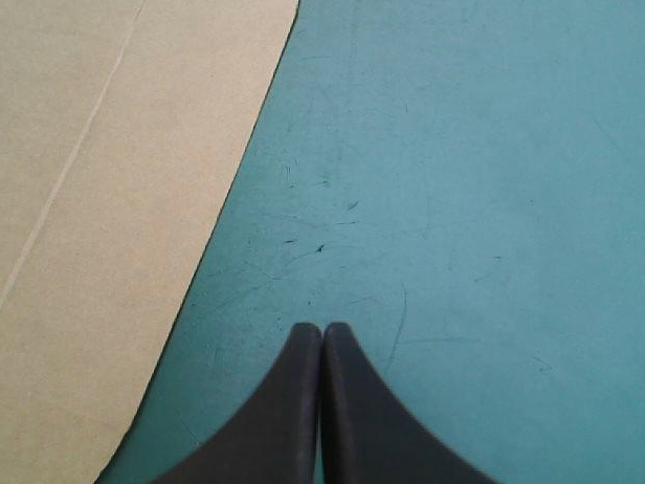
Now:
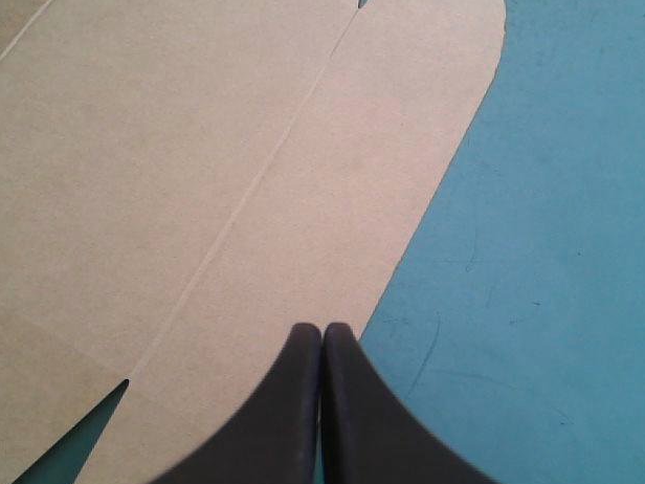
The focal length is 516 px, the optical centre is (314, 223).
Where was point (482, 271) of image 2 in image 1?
[439, 235]
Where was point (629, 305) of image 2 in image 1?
[589, 242]
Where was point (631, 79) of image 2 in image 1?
[557, 17]
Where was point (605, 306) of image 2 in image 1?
[565, 247]
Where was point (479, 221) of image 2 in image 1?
[429, 186]
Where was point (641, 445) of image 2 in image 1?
[622, 377]
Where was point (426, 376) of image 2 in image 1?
[401, 348]
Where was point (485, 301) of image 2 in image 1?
[447, 264]
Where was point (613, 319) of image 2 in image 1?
[574, 258]
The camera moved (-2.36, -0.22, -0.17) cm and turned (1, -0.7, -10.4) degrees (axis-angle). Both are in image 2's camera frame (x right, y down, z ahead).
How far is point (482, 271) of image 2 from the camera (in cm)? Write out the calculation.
Same point in image 1: (439, 235)
Lens distortion: small
Without the rotation = (439, 235) rotated by (-1, 0.7, 10.4) degrees = (441, 267)
Disparity in x = 441 - 482 = -41 px
Pixels from centre = 441 - 314 = 127 px
Depth = (focal length * move right - pixels from centre * move ahead) / disparity = (516 * (-2.36) - 127 * (-0.17)) / (-41) = (-1217.76 - (-21.59)) / (-41) = -1196.17 / (-41) = 29.2 cm
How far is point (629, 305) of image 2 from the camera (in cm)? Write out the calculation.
Same point in image 1: (589, 242)
Lens distortion: small
Without the rotation = (589, 242) rotated by (-1, 0.7, 10.4) degrees = (589, 301)
Disparity in x = 589 - 629 = -40 px
Pixels from centre = 589 - 314 = 275 px
Depth = (focal length * move right - pixels from centre * move ahead) / disparity = (516 * (-2.36) - 275 * (-0.17)) / (-40) = (-1217.76 - (-46.75)) / (-40) = -1171.01 / (-40) = 29.3 cm
